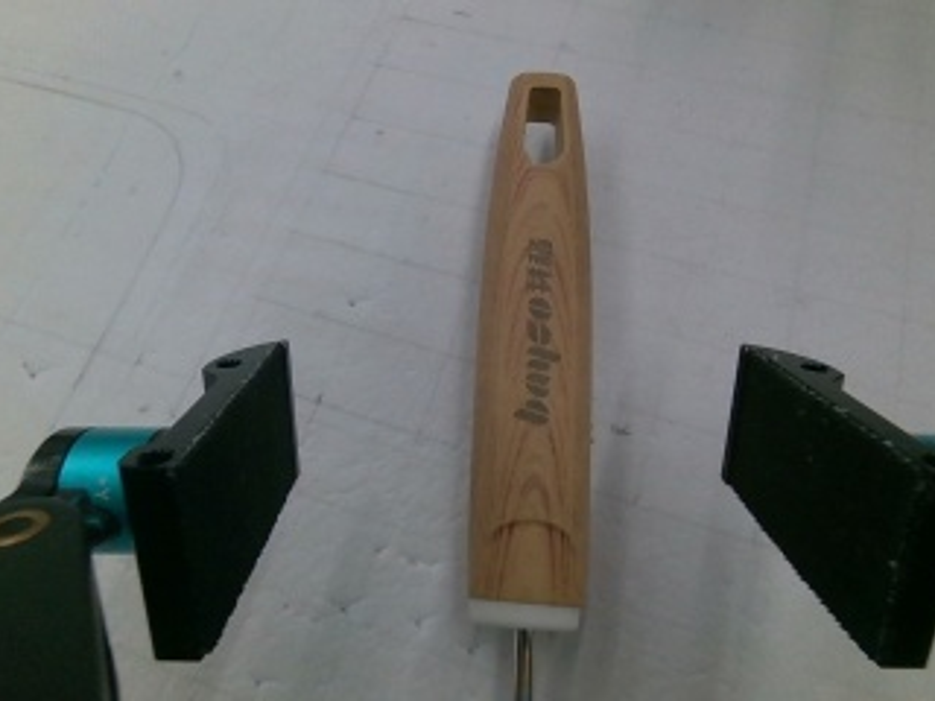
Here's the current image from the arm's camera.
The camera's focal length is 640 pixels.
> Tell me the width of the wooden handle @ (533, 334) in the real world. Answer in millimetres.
21mm
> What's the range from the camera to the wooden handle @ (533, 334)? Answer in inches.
4.8in
